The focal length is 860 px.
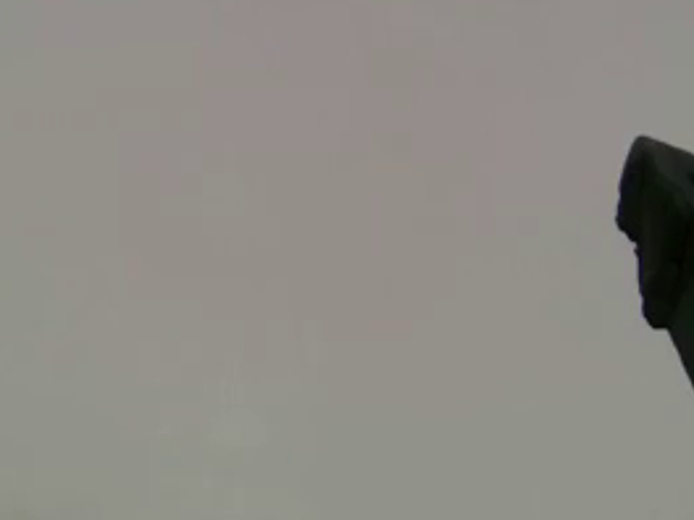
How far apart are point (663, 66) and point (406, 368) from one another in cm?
24.0

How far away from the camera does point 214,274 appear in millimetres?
345

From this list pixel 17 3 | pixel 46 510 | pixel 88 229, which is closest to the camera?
pixel 46 510

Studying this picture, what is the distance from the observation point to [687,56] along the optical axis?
0.467 metres

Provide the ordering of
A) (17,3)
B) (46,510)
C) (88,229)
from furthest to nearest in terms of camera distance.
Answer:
1. (17,3)
2. (88,229)
3. (46,510)

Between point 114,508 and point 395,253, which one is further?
point 395,253

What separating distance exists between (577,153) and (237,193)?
0.520ft

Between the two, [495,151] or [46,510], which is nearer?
[46,510]

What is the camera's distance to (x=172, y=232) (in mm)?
357

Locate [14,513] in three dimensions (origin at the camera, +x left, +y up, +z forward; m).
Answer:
(0.109, -0.083, 0.276)

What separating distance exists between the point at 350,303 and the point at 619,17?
257 mm

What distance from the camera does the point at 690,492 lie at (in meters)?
0.307

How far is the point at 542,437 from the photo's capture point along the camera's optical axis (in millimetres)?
314

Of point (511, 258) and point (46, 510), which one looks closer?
point (46, 510)

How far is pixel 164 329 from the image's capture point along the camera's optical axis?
12.85 inches

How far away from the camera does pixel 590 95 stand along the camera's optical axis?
439 mm

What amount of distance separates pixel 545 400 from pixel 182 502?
133 mm

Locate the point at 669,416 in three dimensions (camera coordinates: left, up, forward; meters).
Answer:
(-0.112, -0.054, 0.325)

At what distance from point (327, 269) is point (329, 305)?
1.8 centimetres

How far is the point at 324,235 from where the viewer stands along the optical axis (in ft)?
1.194

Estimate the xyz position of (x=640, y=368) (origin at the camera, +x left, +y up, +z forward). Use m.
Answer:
(-0.106, -0.039, 0.336)

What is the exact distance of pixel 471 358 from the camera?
0.332 meters

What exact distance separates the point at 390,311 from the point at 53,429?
0.133 m
